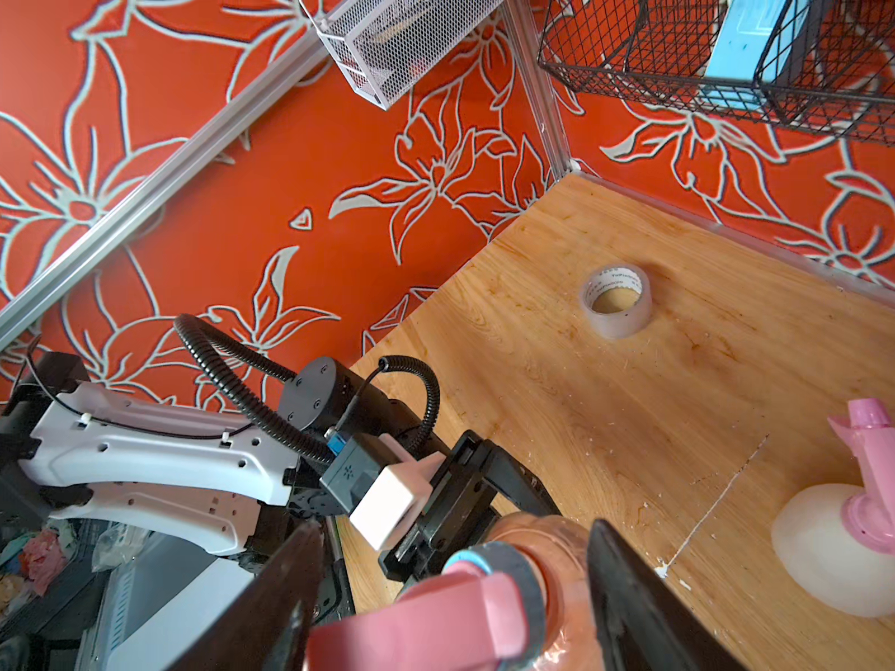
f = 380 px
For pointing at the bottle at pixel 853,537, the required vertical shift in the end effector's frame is down.
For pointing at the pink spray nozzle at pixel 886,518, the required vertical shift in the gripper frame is down.
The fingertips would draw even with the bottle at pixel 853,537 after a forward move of 96 millimetres.
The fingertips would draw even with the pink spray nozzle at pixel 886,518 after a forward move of 80 millimetres.
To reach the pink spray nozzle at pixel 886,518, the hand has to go right.
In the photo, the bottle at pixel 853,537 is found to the right of the gripper.
